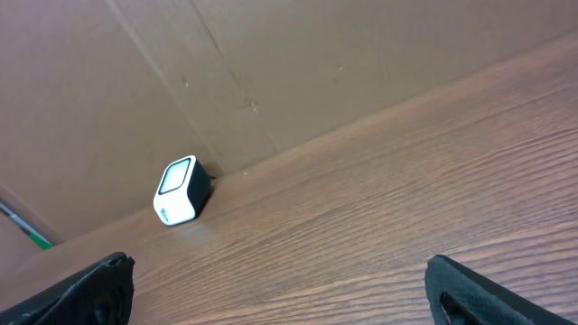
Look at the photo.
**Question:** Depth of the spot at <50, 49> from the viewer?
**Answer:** 59.3 centimeters

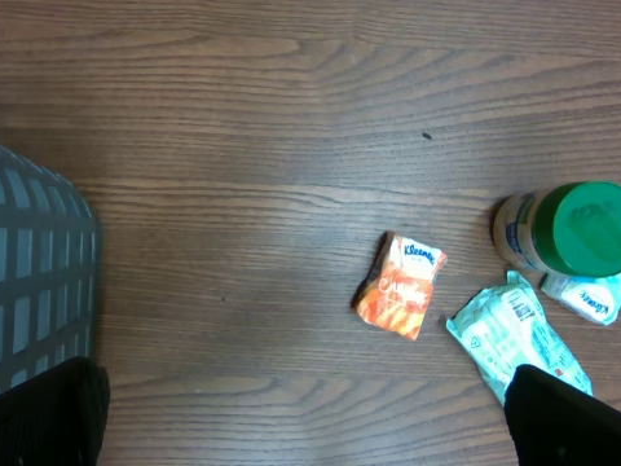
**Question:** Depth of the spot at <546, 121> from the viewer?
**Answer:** 36.6 centimeters

